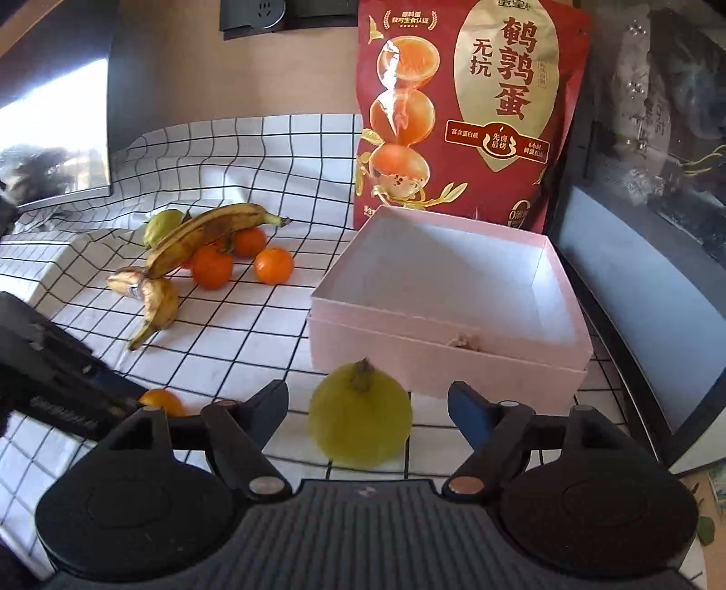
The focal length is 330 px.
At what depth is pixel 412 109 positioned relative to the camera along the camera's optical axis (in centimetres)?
33.3

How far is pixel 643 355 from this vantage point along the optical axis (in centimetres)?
20.3

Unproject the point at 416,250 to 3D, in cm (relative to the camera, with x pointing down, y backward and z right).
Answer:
(-6.5, -38.5, 5.8)

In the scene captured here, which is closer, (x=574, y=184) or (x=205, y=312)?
(x=205, y=312)

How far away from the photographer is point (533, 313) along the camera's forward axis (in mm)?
322

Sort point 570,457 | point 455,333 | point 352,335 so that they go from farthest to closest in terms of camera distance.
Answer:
point 352,335, point 455,333, point 570,457

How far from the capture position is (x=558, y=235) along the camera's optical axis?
1.271ft

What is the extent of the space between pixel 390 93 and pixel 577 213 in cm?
26.2

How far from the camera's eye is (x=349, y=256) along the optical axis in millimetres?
293

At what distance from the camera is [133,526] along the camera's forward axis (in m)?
0.04

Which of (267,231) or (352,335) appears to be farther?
(267,231)

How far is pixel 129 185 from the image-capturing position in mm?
468

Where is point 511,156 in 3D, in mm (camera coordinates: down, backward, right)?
(-165, -320, 159)

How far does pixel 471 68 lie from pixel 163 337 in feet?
1.37

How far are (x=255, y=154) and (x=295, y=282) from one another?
263 mm

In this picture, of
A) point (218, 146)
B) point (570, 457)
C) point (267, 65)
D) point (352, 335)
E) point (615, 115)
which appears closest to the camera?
point (570, 457)

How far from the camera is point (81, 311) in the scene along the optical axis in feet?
0.99

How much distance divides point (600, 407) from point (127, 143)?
2.600ft

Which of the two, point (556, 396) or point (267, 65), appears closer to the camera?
point (556, 396)

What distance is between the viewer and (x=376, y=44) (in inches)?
12.35

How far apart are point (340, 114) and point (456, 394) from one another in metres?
0.45

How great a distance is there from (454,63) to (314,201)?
0.881 ft

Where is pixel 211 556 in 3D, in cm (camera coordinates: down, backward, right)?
(3.6, -3.5, -2.2)
